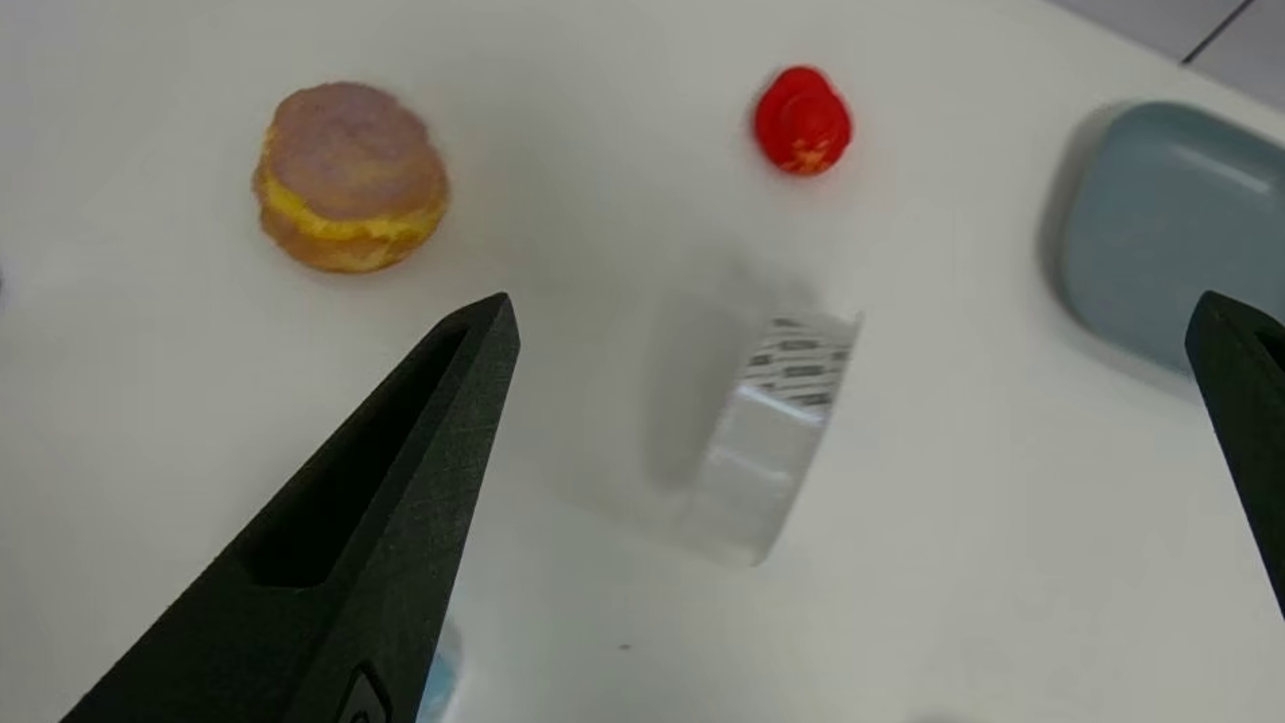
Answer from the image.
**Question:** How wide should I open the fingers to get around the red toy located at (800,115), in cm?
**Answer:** About 4.4 centimeters across.

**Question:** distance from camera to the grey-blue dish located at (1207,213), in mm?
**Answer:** 443 millimeters.

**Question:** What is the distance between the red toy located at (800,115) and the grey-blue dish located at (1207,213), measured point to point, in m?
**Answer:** Roughly 0.215 meters.

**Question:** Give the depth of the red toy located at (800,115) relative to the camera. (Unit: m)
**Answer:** It's 0.404 meters away.

